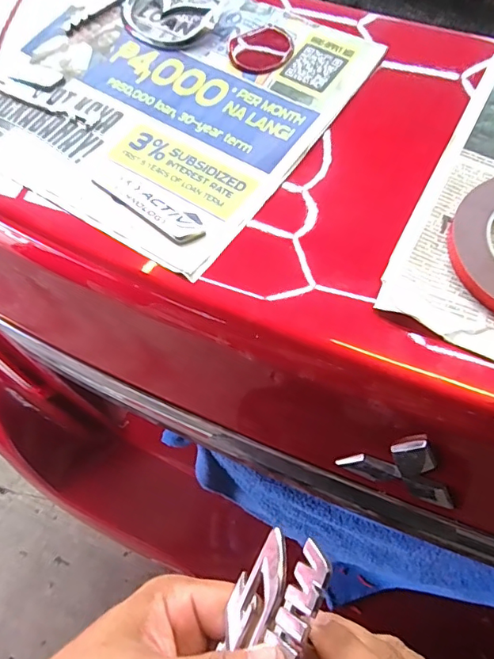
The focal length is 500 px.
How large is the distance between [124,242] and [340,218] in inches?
6.30

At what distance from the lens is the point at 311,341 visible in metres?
0.33

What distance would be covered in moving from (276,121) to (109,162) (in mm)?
144

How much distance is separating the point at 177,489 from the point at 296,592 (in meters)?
0.55

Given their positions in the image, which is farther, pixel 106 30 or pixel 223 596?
pixel 106 30

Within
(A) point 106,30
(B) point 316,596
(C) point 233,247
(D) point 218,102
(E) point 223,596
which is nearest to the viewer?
(B) point 316,596

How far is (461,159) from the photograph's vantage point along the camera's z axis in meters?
0.39

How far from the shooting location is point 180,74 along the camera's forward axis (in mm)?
454

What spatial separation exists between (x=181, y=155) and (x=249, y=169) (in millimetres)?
59

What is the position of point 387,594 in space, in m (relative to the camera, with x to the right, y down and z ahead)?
(0.187, 0.352, 0.661)

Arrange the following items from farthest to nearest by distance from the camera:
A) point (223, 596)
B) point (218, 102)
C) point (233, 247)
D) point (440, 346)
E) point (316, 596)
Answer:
point (218, 102) → point (233, 247) → point (440, 346) → point (223, 596) → point (316, 596)

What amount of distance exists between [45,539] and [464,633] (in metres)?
1.11

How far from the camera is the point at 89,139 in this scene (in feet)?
1.41

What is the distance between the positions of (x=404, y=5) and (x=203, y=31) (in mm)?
193

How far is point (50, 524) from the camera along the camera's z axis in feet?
4.48

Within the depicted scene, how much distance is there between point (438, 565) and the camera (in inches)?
21.45

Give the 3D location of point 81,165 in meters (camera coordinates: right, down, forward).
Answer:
(-0.138, -0.136, 0.415)

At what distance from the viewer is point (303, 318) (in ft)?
1.09

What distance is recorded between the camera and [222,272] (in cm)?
35.2

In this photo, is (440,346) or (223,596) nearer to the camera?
(223,596)

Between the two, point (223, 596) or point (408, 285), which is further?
point (408, 285)

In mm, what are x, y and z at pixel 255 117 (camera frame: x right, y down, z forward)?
(7, -180, 424)

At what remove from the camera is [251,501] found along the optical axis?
2.003 feet
